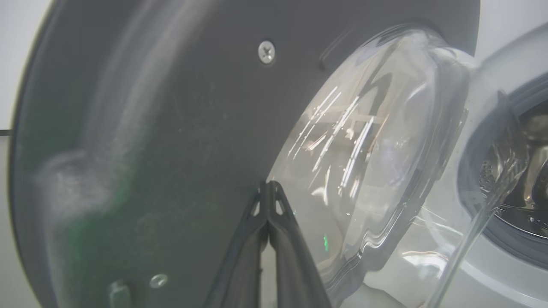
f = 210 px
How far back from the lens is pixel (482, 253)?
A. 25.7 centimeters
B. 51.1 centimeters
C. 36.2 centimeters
C
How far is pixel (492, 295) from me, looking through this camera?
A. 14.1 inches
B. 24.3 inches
A
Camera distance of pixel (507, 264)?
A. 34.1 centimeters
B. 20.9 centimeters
A
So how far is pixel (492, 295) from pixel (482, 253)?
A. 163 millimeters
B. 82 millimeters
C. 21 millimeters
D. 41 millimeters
B
